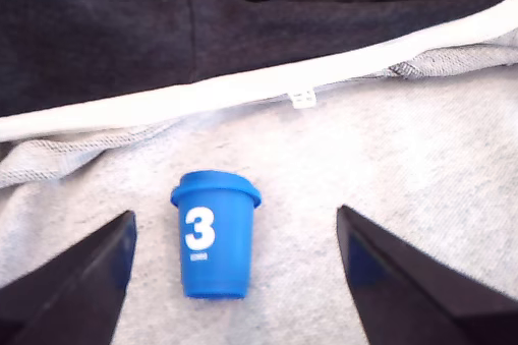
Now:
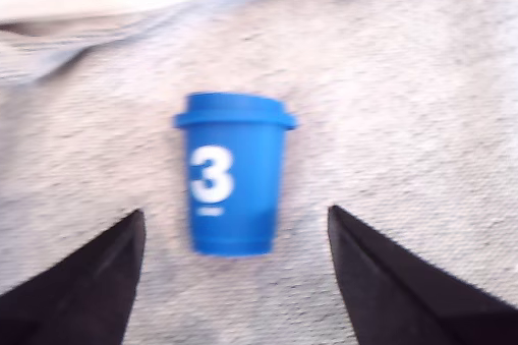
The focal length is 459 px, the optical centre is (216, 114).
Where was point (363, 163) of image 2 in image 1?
[314, 230]
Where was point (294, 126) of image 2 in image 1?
[260, 201]
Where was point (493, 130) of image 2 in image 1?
[403, 202]
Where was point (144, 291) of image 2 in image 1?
[149, 340]
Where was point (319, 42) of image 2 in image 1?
[272, 147]
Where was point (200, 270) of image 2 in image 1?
[196, 321]
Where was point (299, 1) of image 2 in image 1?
[256, 121]
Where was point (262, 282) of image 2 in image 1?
[246, 327]
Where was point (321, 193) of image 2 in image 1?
[285, 254]
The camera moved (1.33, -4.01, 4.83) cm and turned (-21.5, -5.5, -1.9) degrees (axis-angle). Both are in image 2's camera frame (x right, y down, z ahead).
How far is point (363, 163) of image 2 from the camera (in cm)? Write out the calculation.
Match in image 1: (314, 230)
Lens distortion: small
Corrected for the turn = (314, 230) rotated by (21.5, 5.5, 1.9) degrees = (358, 60)
Disparity in y = 60 - 163 = -103 px
Pixels from centre = 60 - 114 = -54 px
Depth = (focal length * move down - pixels from centre * move ahead) / disparity = (459 * (-4.01) - (-54) * 4.83) / (-103) = (-1840.59 - (-260.82)) / (-103) = -1579.77 / (-103) = 15.3 cm
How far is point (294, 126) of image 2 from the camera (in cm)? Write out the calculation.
Match in image 1: (260, 201)
Lens distortion: small
Corrected for the turn = (260, 201) rotated by (21.5, 5.5, 1.9) degrees = (305, 29)
Disparity in y = 29 - 126 = -97 px
Pixels from centre = 29 - 114 = -85 px
Depth = (focal length * move down - pixels from centre * move ahead) / disparity = (459 * (-4.01) - (-85) * 4.83) / (-97) = (-1840.59 - (-410.55)) / (-97) = -1430.04 / (-97) = 14.7 cm
